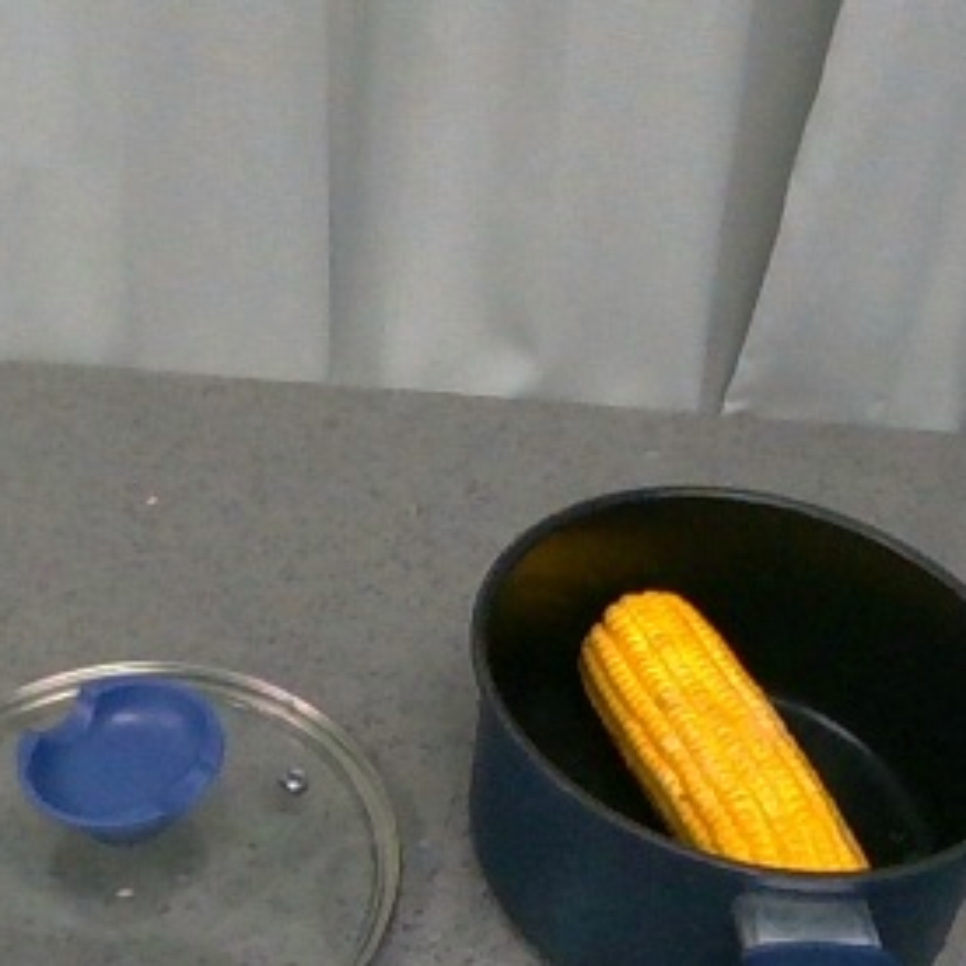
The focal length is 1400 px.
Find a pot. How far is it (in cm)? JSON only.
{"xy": [897, 677], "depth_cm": 47.2}
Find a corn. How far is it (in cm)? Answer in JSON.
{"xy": [712, 754], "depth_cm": 42.0}
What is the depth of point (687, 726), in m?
0.433
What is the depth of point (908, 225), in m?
0.640
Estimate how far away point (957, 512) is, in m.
0.648
